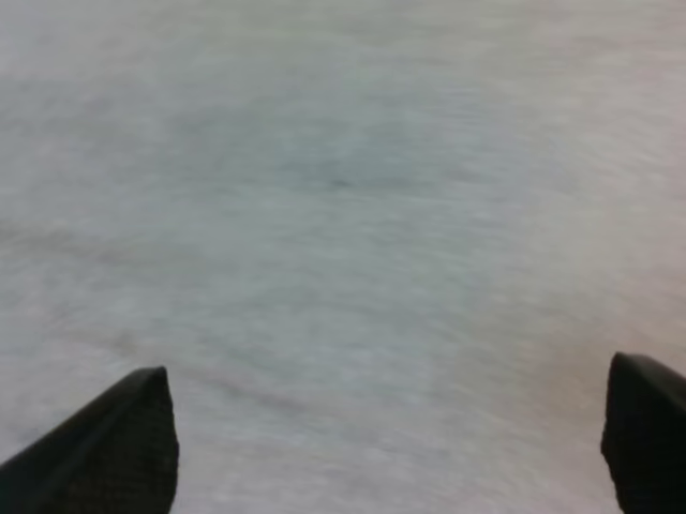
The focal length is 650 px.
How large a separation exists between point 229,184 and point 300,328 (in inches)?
4.43

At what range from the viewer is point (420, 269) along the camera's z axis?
402mm

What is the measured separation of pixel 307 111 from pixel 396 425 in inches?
8.56

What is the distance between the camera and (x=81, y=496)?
77 millimetres

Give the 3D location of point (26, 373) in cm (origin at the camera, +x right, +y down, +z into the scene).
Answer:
(-20.6, 6.8, 41.9)

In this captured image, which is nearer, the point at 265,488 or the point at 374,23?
the point at 265,488

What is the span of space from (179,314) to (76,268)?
0.268 ft

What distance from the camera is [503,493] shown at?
356 mm

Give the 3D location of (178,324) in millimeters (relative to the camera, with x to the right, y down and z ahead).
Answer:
(-109, 37, 414)

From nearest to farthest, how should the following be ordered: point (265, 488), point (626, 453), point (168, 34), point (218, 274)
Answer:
1. point (626, 453)
2. point (265, 488)
3. point (218, 274)
4. point (168, 34)

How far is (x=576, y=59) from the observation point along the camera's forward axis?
1.401 ft

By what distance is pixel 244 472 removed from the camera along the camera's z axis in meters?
0.38

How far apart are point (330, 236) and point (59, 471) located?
13.60 inches

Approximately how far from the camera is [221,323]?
410mm

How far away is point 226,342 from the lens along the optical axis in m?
0.41

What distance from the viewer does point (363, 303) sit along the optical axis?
400 millimetres

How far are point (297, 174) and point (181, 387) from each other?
0.510ft

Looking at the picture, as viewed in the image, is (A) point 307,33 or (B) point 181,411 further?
(A) point 307,33

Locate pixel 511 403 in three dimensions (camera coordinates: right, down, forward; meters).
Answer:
(0.091, 0.077, 0.369)

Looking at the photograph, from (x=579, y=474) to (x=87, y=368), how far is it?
299 millimetres

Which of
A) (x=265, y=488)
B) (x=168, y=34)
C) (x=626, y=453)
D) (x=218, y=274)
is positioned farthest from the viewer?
(x=168, y=34)

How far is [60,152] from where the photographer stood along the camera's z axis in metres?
0.47
